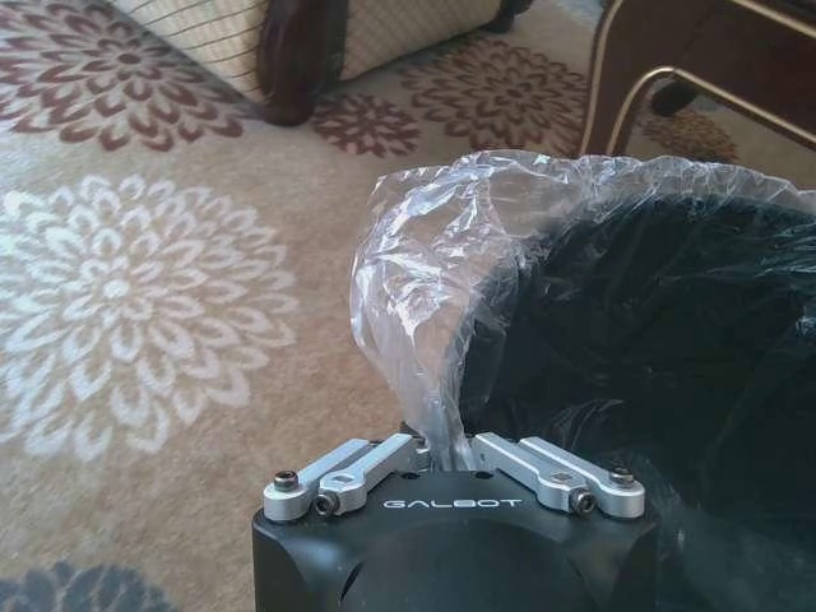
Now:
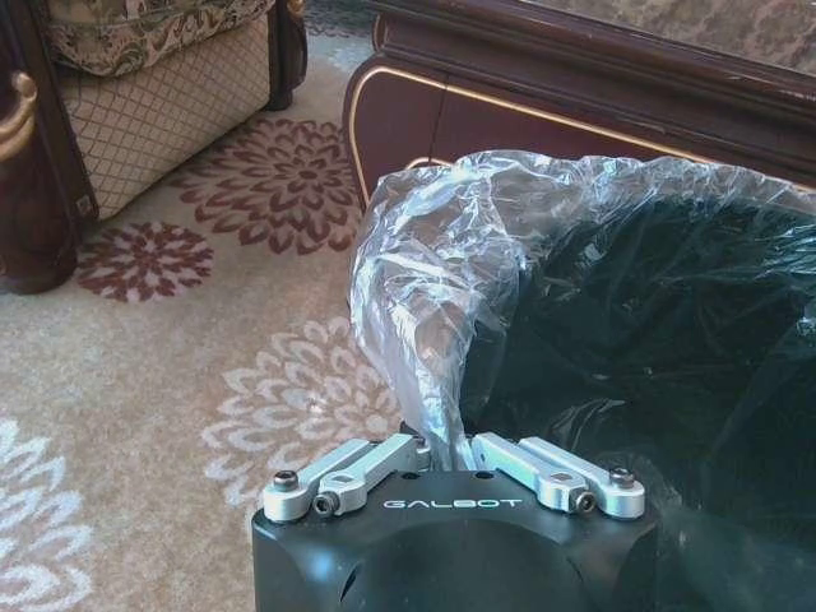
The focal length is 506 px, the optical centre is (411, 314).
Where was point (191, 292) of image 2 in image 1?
[398, 159]
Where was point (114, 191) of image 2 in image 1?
[358, 57]
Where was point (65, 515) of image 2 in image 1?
[282, 286]
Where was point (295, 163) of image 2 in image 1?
[503, 81]
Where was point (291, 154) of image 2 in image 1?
[501, 73]
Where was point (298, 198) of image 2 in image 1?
[502, 110]
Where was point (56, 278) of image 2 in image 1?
[297, 118]
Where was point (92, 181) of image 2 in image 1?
[347, 42]
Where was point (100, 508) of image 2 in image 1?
[306, 290]
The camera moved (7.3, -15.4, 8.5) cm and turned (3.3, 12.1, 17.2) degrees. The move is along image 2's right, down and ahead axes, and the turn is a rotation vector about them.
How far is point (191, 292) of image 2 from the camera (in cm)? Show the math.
Same point in image 1: (398, 159)
Lens distortion: small
Corrected for the turn = (398, 159) rotated by (-3.3, -12.1, -17.2) degrees = (249, 212)
Shift in y = 212 - 292 = -80 px
Pixels from centre = 212 - 314 = -102 px
Depth = (focal length * move down - pixels from centre * move ahead) / shift = (506 * (-15.4) - (-102) * 8.5) / (-80) = (-7792.4 - (-867)) / (-80) = -6925.4 / (-80) = 86.6 cm
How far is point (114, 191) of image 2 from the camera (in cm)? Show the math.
Same point in image 1: (358, 57)
Lens distortion: small
Corrected for the turn = (358, 57) rotated by (-3.3, -12.1, -17.2) degrees = (177, 122)
Shift in y = 122 - 191 = -69 px
Pixels from centre = 122 - 314 = -192 px
Depth = (focal length * move down - pixels from centre * move ahead) / shift = (506 * (-15.4) - (-192) * 8.5) / (-69) = (-7792.4 - (-1632)) / (-69) = -6160.4 / (-69) = 89.3 cm
